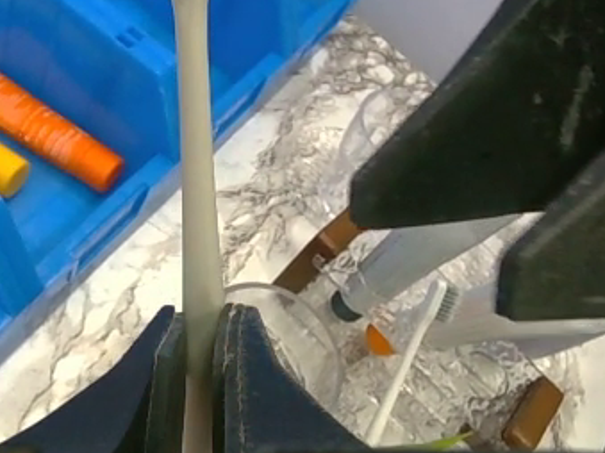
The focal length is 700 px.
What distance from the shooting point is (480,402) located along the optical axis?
540mm

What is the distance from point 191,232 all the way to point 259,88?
1.390 feet

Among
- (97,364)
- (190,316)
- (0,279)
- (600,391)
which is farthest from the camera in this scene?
(600,391)

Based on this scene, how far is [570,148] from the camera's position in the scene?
19.4 cm

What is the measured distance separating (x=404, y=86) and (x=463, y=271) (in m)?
0.204

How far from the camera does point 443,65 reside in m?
0.760

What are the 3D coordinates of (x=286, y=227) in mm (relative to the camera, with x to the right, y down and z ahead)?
(-13, 1, 545)

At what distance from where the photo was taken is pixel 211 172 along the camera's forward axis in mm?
140

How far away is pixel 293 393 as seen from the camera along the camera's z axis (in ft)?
0.314

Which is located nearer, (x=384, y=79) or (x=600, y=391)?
(x=600, y=391)

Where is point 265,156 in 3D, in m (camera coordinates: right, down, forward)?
(-0.032, -0.057, 0.574)

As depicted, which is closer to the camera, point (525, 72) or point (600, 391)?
point (525, 72)

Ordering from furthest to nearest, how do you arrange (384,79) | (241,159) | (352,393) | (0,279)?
(384,79) → (241,159) → (352,393) → (0,279)

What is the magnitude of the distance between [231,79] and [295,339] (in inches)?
9.22

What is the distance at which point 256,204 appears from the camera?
21.45 inches

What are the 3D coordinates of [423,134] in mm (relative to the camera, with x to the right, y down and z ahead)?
(29, -23, 176)

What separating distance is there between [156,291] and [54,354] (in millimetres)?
82

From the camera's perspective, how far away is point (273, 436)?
81 mm

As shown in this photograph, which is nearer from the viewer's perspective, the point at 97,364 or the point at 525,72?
the point at 525,72

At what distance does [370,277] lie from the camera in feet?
1.511

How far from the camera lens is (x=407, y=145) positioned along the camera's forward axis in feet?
0.574

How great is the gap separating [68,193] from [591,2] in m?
0.373

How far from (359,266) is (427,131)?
302 millimetres
